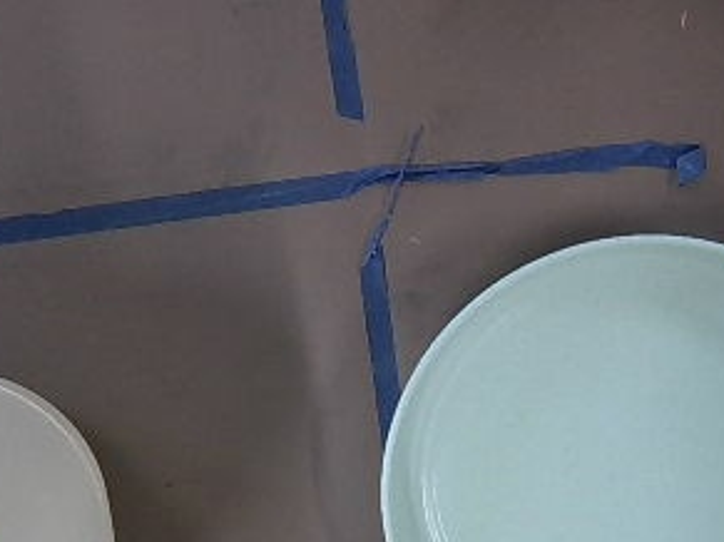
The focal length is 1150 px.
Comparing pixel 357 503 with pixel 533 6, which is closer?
pixel 533 6

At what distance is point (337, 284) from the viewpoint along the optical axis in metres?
0.45

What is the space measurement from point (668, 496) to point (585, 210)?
0.12 meters

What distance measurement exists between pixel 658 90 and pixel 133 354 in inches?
8.91

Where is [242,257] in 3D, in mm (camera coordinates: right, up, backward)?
(-46, 5, -449)

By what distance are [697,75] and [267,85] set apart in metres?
0.16

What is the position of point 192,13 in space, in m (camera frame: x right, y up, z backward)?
(-0.062, 0.094, -0.436)

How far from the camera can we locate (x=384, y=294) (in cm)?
45.1

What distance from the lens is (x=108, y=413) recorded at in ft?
1.50

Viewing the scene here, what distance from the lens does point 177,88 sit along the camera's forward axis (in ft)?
1.44

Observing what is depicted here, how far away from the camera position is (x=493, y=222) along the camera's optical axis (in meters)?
0.45

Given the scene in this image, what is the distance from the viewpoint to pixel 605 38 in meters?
0.44

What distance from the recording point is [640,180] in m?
0.45

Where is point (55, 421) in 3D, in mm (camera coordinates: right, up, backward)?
(-112, -55, -423)

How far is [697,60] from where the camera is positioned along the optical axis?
17.27 inches

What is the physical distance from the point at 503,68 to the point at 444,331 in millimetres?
101

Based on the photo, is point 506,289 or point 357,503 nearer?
point 506,289

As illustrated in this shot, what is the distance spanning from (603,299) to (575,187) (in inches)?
1.76

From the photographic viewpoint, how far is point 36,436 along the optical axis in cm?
39.6
